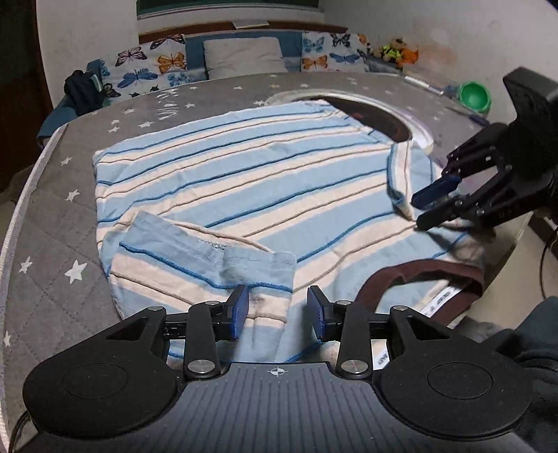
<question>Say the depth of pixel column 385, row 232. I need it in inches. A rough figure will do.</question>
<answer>8</answer>
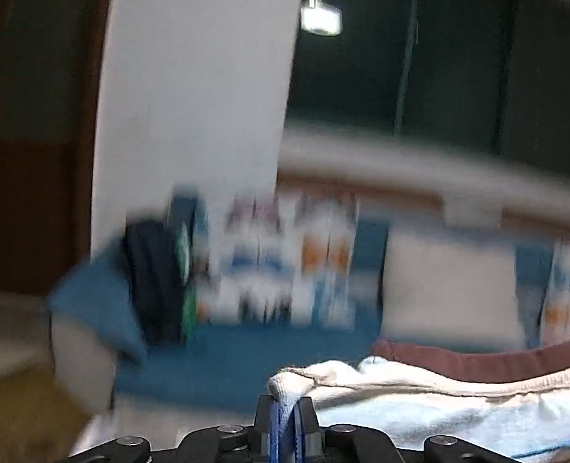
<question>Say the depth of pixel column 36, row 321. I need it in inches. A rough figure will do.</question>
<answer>79</answer>
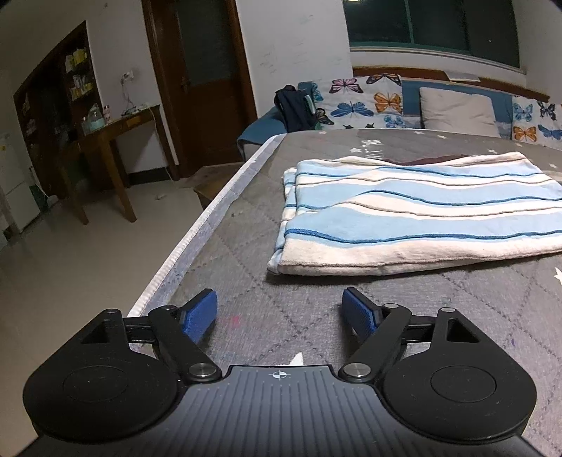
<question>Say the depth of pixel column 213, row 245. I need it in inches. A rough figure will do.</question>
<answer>9</answer>
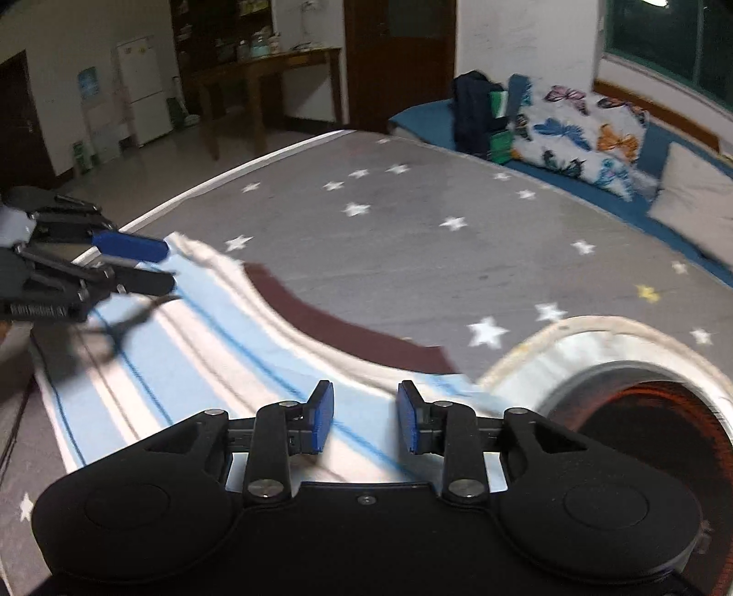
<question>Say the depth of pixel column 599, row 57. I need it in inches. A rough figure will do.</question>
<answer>48</answer>
